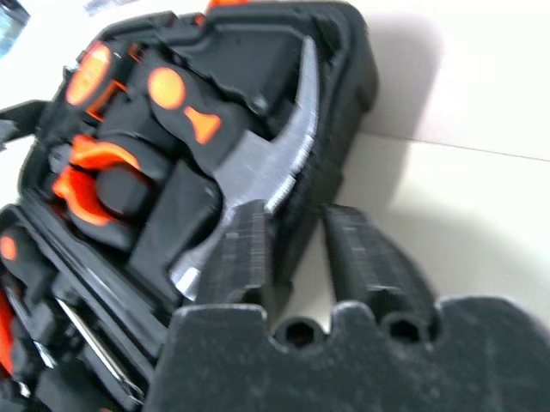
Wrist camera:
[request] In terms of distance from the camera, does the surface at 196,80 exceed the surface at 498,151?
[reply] yes
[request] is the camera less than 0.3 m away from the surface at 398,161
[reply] yes
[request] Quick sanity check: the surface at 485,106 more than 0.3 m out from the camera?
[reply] no
